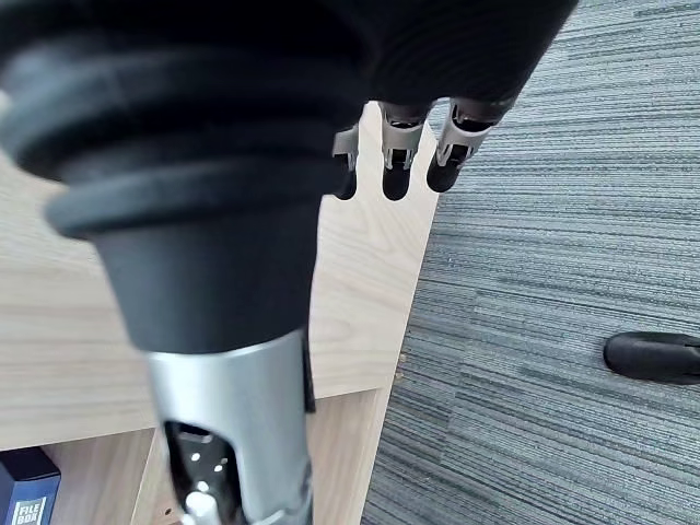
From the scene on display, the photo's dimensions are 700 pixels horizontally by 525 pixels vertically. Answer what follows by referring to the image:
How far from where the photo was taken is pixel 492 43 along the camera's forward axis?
6.4 cm

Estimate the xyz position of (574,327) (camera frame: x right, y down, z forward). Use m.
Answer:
(0.363, 0.081, 0.511)

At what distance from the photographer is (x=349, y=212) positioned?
403 mm

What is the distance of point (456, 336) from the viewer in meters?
0.598

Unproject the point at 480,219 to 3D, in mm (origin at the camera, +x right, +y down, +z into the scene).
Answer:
(261, -105, 617)

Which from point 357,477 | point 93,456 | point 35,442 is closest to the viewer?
point 35,442

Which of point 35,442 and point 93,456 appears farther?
point 93,456

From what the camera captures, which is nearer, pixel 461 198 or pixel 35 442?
pixel 35 442

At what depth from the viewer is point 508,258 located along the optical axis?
580mm

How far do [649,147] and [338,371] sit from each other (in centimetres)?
58.6

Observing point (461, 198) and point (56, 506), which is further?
point (461, 198)

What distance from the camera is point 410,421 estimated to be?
609 mm

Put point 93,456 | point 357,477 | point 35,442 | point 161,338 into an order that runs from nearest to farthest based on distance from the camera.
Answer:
point 161,338, point 35,442, point 93,456, point 357,477

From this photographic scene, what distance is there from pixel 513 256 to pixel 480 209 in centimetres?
10.9

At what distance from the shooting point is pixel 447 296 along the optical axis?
2.035 ft

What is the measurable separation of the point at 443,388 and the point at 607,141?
0.495m

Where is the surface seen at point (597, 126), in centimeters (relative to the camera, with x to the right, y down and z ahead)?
(42.8, -24.9, 54.4)

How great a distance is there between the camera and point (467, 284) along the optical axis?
606mm

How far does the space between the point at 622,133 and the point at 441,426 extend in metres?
0.570

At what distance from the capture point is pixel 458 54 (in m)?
0.065

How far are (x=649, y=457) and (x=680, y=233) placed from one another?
31.8 centimetres

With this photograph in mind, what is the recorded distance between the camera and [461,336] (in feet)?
1.952

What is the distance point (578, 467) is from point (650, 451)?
0.094m
